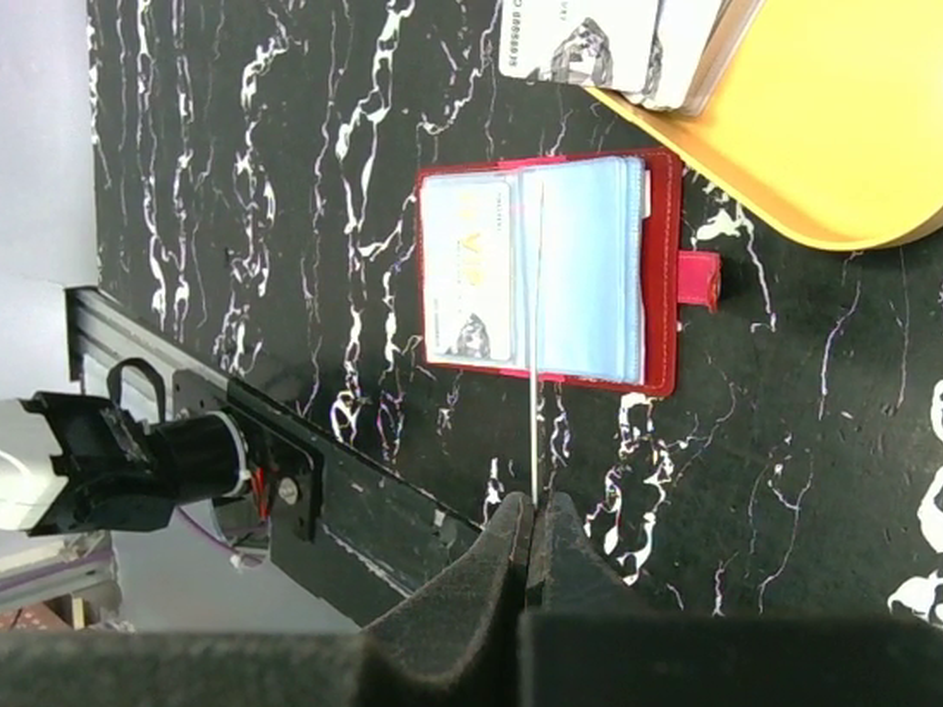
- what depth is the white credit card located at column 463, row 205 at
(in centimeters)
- Depth: 37.0 centimeters.
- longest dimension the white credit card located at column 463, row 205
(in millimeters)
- That's around 91 millimeters.
